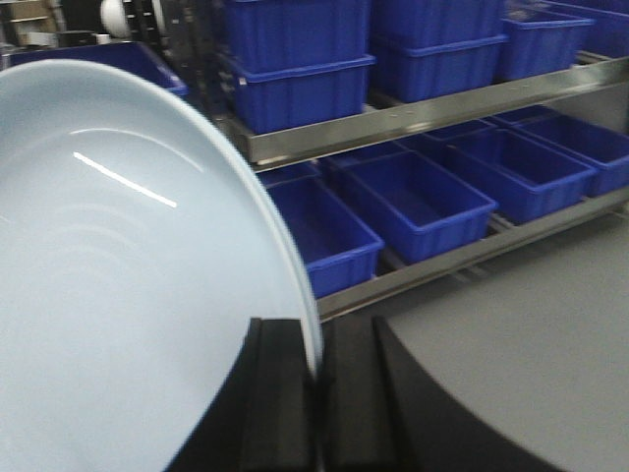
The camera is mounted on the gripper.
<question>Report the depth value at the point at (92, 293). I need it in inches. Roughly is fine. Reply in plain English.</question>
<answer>The camera sees the point at (92, 293) at a depth of 6 inches.</answer>
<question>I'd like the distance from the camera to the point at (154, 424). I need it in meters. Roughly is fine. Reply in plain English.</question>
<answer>From where the picture was taken, the point at (154, 424) is about 0.16 meters away.</answer>
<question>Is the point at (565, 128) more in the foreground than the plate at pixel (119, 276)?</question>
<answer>no</answer>
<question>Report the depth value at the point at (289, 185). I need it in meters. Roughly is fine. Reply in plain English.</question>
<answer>From the viewpoint of this photo, the point at (289, 185) is 1.80 meters away.</answer>
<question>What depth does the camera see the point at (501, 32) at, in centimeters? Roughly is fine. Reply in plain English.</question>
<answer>The point at (501, 32) appears at a camera distance of 144 centimeters.</answer>
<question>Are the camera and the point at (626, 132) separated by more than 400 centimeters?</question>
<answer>no</answer>
